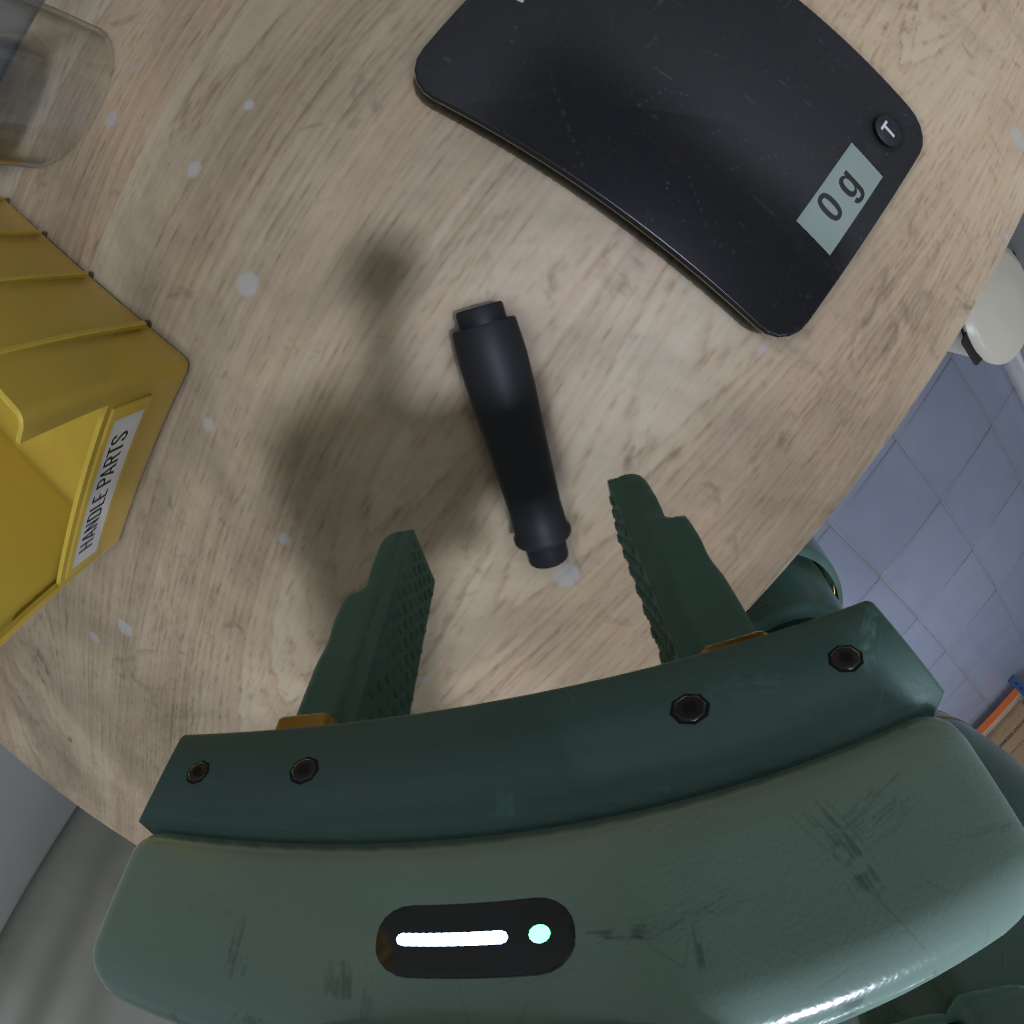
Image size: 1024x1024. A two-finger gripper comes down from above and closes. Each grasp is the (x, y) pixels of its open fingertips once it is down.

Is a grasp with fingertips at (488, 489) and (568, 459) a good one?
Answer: Yes

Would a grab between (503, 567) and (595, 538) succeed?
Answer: No

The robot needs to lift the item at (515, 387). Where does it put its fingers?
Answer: [[465, 449], [568, 423]]

